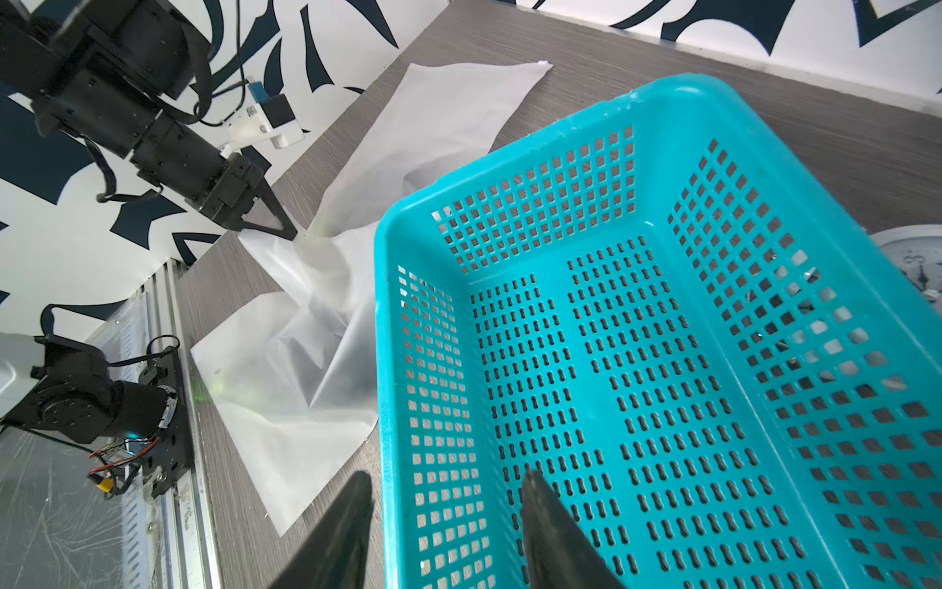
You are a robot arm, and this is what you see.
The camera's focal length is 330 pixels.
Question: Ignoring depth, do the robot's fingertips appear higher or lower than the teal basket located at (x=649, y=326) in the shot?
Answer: Lower.

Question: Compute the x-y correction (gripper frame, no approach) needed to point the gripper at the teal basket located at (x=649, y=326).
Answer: 15.6 cm to the right, then 5.0 cm down.

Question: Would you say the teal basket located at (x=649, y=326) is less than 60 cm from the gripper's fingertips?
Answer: Yes.

